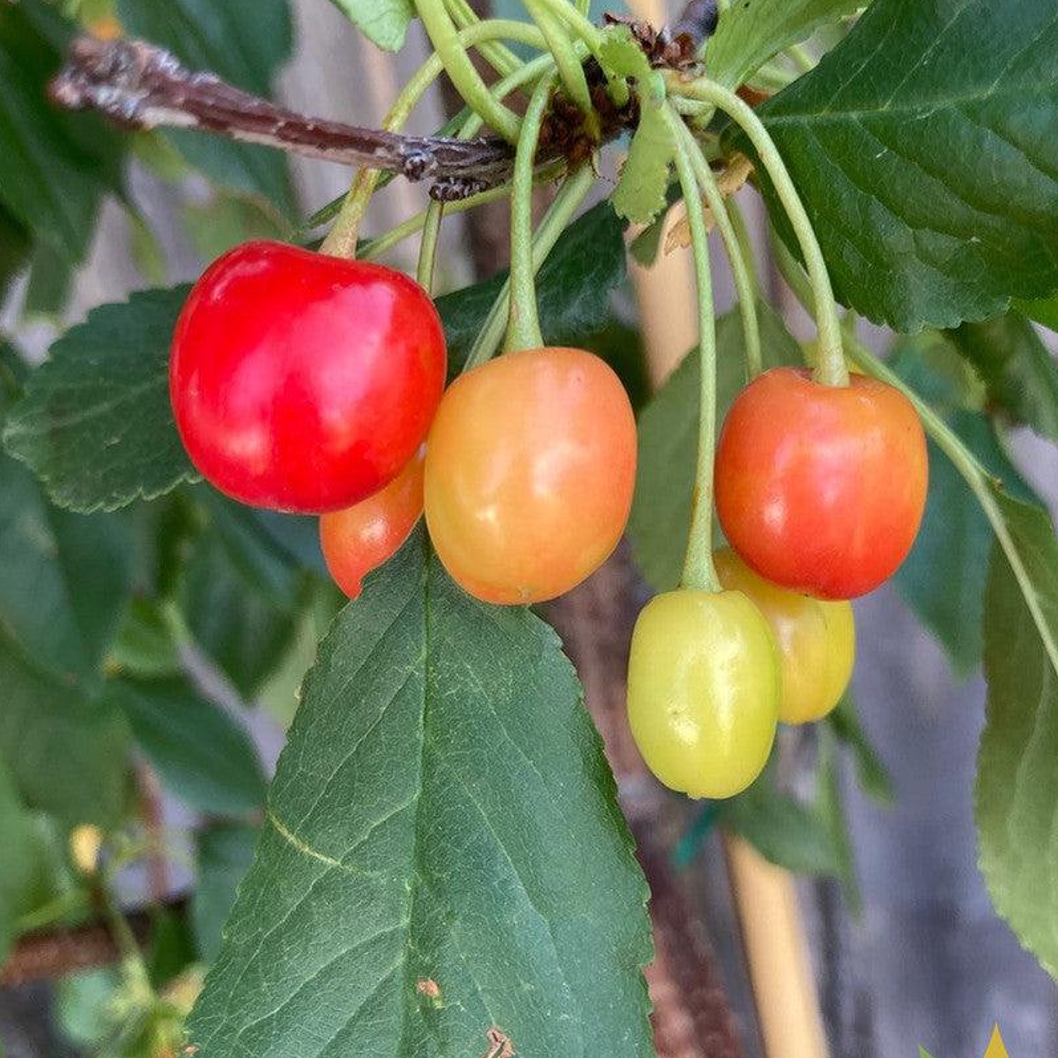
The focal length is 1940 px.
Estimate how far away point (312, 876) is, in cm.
17.0
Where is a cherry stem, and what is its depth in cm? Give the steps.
Location: (705, 458)
Edge pixels: (673, 112), (705, 590)
Size in pixels = √((705 - 673)² + (590 - 112)²) = 479 px
True size ≈ 4.0 cm
Distance from the camera = focal length × true size / size in pixels = 1940 × 4.0 / 479 = 16.2 cm
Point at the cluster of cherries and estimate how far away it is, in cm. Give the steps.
Location: (551, 485)
Edge pixels: (175, 336), (848, 607)
Size in pixels = √((848 - 175)² + (607 - 336)²) = 726 px
True size ≈ 5.6 cm
Distance from the camera = focal length × true size / size in pixels = 1940 × 5.6 / 726 = 15.0 cm
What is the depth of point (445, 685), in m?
0.172
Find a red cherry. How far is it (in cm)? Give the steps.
Location: (304, 375)
Edge pixels: (170, 385), (442, 364)
Size in pixels = √((442 - 170)² + (385 - 364)²) = 273 px
True size ≈ 2.1 cm
Distance from the camera = focal length × true size / size in pixels = 1940 × 2.1 / 273 = 14.9 cm
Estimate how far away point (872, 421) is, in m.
0.157
